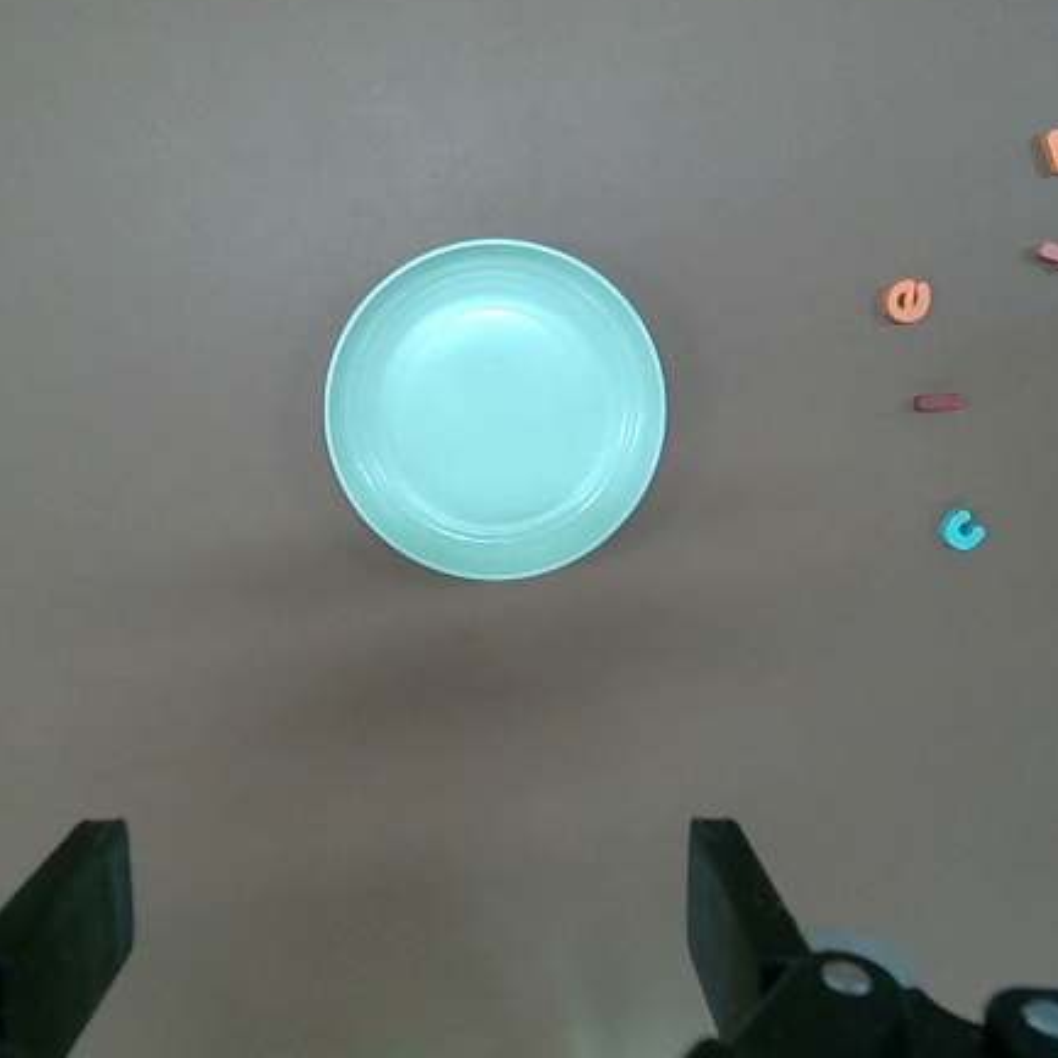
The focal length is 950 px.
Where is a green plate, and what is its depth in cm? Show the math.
Position in the image: (494, 409)
Endpoints: (323, 410), (668, 410)
Apparent span = 668 - 323 = 345 px
Actual span ≈ 19.9 cm
Distance from the camera = focal length · actual span / apparent span = 950 · 19.9 / 345 = 54.8 cm
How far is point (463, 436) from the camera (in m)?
0.568
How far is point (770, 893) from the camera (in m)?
0.125
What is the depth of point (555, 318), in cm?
55.7
